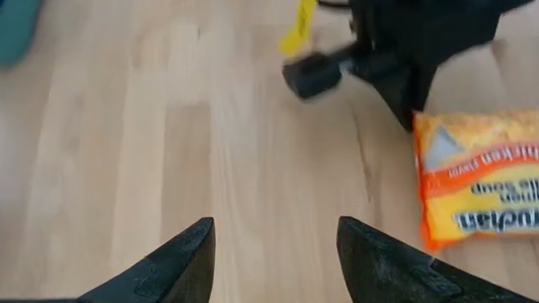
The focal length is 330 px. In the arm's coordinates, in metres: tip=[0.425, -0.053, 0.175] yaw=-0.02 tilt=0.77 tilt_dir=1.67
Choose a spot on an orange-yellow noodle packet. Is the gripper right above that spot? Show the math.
Orange-yellow noodle packet: pixel (492, 155)
Going straight down, the gripper lands at: (286, 285)
Error right in the picture: about 0.161 m
Error up in the picture: about 0.088 m
Picture right, in the arm's axes = (cos(yaw), sin(yaw)) = (cos(-0.02), sin(-0.02)) = (1.000, -0.020)
Picture up, in the arm's axes = (-sin(yaw), cos(yaw)) = (0.020, 1.000)
Move = error right * picture right + error up * picture up = 0.161 * (1.000, -0.020) + 0.088 * (0.020, 1.000) = (0.163, 0.085) m
Target = tip + move = (0.425, -0.053) + (0.163, 0.085) = (0.588, 0.032) m
Distance to move = sqrt(0.163^2 + 0.085^2) = 0.184 m
Lined up (within 0.02 m)? 0.184 >= 0.02, so no
